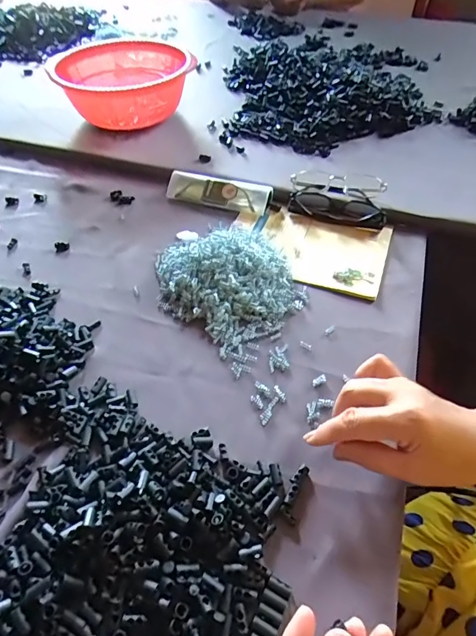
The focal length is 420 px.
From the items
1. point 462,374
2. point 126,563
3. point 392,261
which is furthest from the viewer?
point 462,374

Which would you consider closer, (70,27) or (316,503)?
(316,503)

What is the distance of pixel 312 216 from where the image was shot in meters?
0.59

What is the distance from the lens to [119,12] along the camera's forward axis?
4.222 feet

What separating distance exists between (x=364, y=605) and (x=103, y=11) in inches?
61.22

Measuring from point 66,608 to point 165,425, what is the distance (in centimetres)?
15.1

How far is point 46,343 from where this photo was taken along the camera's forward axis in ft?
1.46

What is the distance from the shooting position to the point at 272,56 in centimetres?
87.2

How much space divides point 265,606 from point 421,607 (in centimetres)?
16.5

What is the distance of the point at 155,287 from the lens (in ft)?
1.69

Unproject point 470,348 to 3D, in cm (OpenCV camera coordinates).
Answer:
(41.7, 5.4, 75.9)

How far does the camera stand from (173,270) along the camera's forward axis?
0.51 meters

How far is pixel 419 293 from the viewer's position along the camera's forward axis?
509mm

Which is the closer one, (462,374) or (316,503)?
(316,503)

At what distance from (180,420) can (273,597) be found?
0.527 feet

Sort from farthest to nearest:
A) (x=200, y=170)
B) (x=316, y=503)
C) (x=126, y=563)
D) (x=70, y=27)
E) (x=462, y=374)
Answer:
(x=70, y=27) → (x=462, y=374) → (x=200, y=170) → (x=316, y=503) → (x=126, y=563)

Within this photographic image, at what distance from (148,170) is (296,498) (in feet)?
1.78

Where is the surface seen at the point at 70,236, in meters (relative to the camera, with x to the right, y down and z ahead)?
(-0.235, -0.114, 0.591)

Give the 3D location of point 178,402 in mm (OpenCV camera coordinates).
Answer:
(-58, 83, 417)

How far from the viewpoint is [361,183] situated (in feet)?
1.97

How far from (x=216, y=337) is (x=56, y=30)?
1043 millimetres

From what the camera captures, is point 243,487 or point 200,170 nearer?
point 243,487

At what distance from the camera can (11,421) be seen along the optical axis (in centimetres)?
40.6
